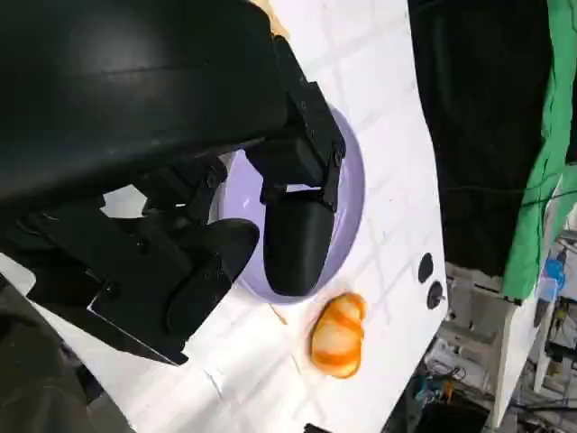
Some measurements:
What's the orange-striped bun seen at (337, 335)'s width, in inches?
approx. 2.5 inches
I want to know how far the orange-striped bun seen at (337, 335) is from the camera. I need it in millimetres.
approx. 404 millimetres
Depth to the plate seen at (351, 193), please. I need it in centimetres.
approx. 40.5 centimetres
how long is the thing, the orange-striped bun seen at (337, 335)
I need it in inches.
approx. 3.7 inches
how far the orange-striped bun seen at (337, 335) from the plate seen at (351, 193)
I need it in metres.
approx. 0.162 metres
